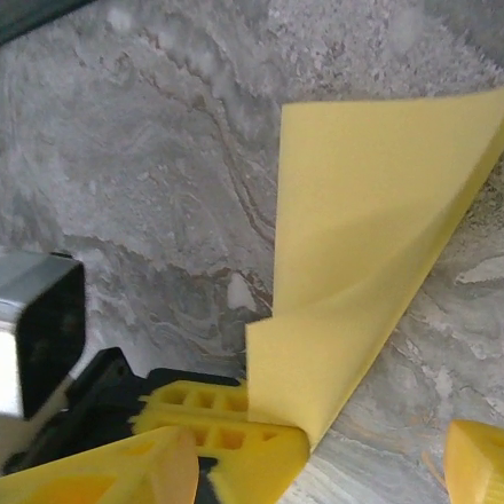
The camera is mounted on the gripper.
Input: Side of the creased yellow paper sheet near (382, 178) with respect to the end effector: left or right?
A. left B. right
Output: B
